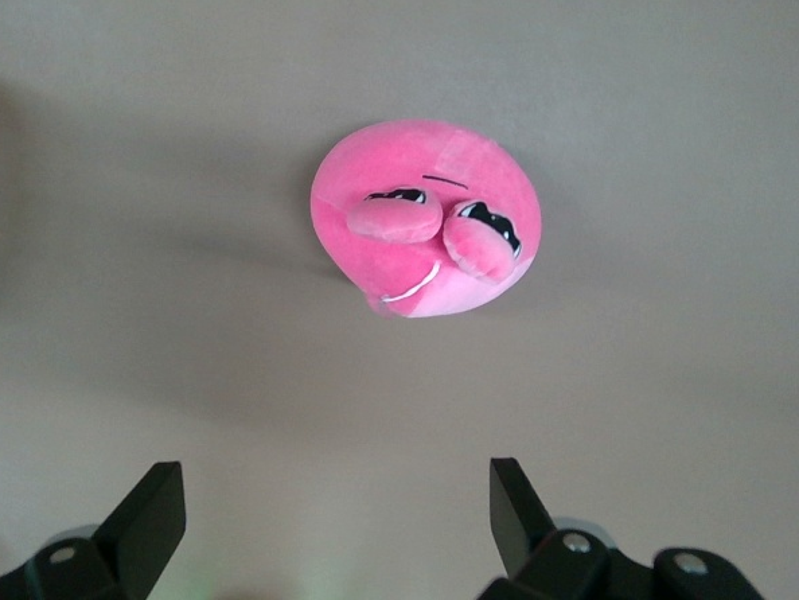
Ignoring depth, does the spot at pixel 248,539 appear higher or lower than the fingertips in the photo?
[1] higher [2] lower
2
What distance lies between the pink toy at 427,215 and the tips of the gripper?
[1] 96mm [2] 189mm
2
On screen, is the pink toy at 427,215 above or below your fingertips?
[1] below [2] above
2
